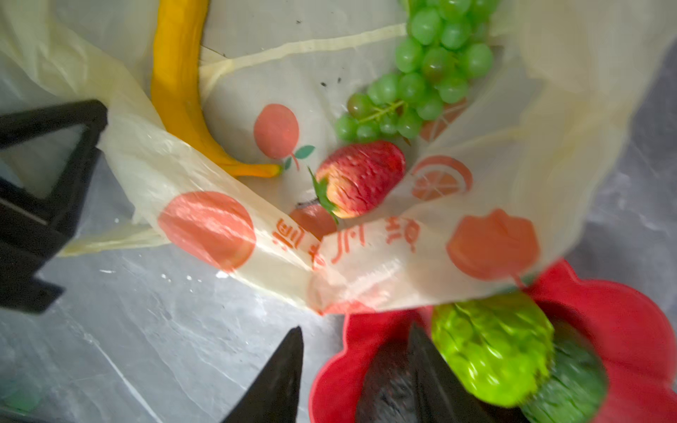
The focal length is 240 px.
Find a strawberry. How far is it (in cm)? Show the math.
Position in the image: (360, 177)
Edge pixels: (325, 208), (391, 142)
Span in the image = sqrt((391 - 325)^2 + (208 - 142)^2) = 93 px
True span: about 6.8 cm
Depth = focal length * true span / span in the image = 240 * 6.8 / 93 = 17.5 cm
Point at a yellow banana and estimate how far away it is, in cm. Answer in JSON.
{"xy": [175, 92], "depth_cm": 19.0}
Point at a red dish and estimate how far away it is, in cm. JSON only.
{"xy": [622, 330], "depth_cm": 16.3}
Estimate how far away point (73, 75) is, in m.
0.142
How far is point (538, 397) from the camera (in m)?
0.163
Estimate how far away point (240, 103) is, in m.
0.211
